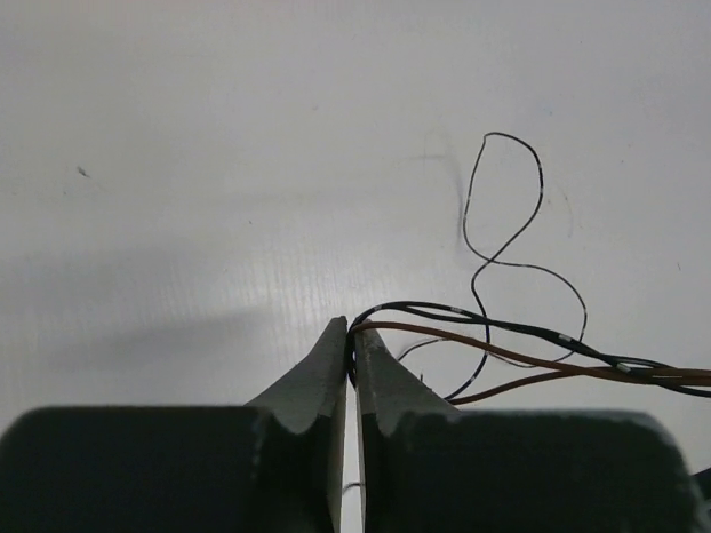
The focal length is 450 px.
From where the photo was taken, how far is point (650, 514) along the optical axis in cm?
2.8

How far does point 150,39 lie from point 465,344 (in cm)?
26.0

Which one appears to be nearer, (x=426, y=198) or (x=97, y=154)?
(x=97, y=154)

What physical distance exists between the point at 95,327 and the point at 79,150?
0.091 metres

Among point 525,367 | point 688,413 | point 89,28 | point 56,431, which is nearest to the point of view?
point 56,431

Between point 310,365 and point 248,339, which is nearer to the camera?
point 310,365

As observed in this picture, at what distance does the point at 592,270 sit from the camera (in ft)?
1.099

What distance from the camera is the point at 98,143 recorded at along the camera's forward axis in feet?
0.763

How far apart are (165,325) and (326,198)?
11.5cm

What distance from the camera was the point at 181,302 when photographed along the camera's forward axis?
23.9cm

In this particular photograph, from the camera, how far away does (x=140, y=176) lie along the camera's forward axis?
238 millimetres

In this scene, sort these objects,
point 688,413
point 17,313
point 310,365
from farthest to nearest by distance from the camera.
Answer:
point 688,413 > point 17,313 > point 310,365

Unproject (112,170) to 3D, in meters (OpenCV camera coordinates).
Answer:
(-0.127, -0.050, 0.234)

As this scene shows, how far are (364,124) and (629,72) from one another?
0.245 metres

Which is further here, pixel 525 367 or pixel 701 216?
pixel 701 216

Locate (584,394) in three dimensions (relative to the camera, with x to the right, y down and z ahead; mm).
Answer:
(167, 93, 323)

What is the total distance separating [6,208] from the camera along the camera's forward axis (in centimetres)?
21.6

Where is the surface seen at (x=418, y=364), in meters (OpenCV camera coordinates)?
(0.040, 0.062, 0.281)

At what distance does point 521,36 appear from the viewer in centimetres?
33.3

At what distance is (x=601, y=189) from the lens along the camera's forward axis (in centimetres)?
34.6

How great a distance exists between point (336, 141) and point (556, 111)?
17.8 centimetres

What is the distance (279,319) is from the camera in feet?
0.837

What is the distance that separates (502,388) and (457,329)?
52 millimetres
